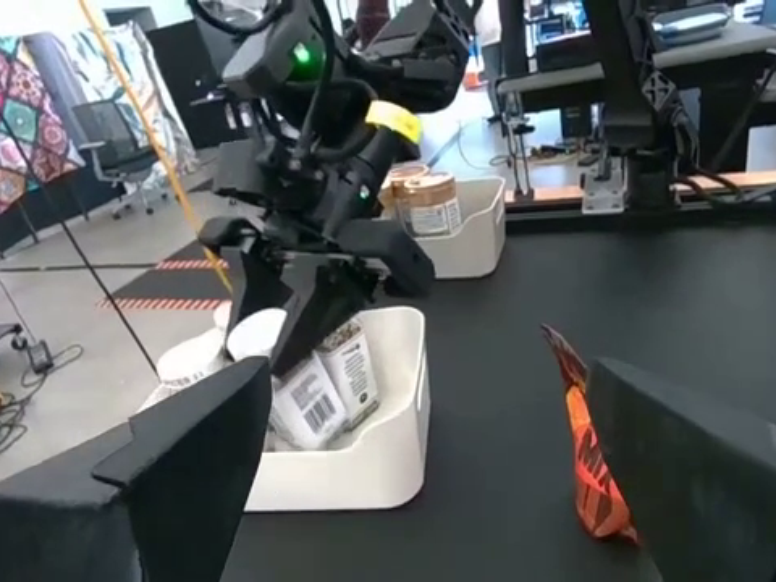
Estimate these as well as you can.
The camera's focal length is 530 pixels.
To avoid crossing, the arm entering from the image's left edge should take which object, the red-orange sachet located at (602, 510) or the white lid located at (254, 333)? the white lid
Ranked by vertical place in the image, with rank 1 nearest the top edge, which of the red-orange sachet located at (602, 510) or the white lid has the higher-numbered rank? the red-orange sachet
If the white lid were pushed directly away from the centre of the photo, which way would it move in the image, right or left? left
